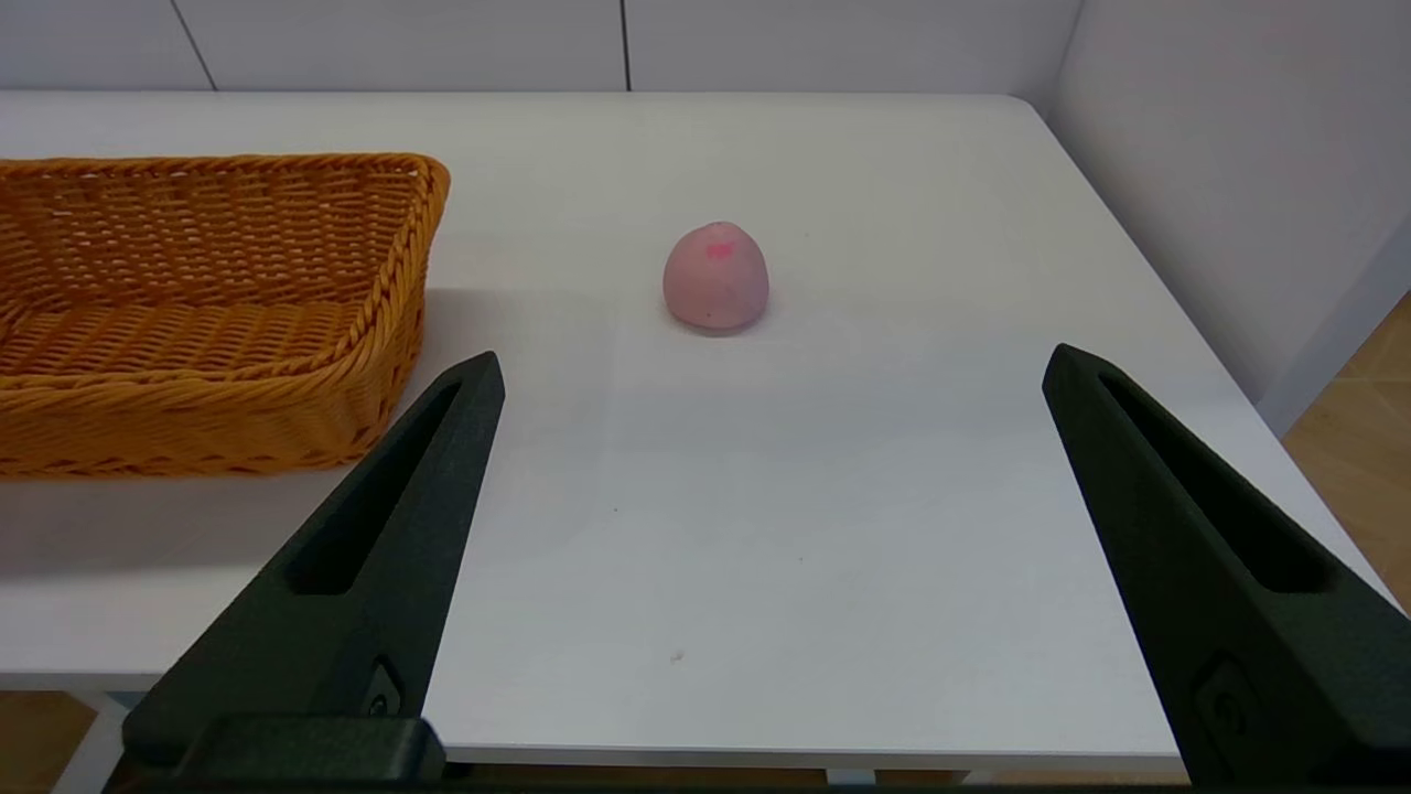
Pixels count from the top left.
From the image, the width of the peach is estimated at 2.3 inches.
